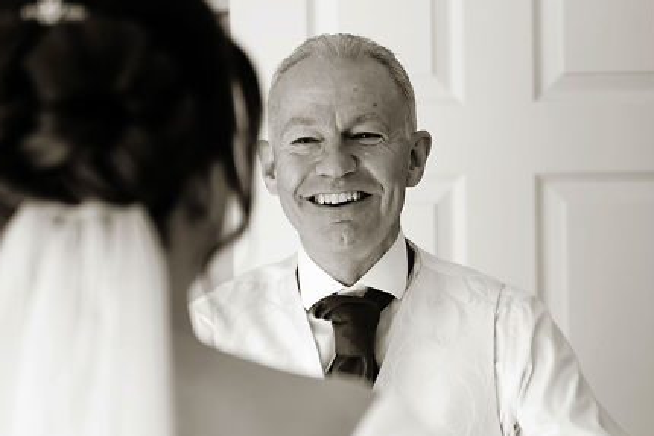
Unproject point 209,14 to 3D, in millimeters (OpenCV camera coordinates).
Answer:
(-95, -165, 940)

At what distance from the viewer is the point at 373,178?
2.08 m

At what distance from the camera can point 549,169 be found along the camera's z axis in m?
2.58

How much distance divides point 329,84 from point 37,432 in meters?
1.21

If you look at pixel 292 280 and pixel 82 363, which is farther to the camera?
pixel 292 280

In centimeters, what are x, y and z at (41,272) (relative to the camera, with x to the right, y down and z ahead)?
(-24, 5, 97)

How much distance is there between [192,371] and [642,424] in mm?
1875

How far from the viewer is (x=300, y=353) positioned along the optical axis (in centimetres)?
214

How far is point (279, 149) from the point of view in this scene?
2124mm

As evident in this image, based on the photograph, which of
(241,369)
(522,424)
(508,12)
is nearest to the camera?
(241,369)

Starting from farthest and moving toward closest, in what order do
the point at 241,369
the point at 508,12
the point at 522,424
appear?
the point at 508,12, the point at 522,424, the point at 241,369

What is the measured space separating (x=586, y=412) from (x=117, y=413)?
121 cm

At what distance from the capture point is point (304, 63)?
2.09 metres

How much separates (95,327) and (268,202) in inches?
63.6

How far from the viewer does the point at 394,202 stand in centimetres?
210

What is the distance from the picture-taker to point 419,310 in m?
2.14

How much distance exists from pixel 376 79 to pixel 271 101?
21 cm

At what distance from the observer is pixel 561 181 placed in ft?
8.52

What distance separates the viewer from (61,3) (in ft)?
2.93

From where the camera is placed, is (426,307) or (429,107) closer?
(426,307)

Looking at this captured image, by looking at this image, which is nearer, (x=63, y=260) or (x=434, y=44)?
(x=63, y=260)

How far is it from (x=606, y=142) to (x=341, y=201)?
808mm

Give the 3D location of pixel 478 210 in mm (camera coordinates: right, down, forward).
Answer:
(338, -17, 2583)
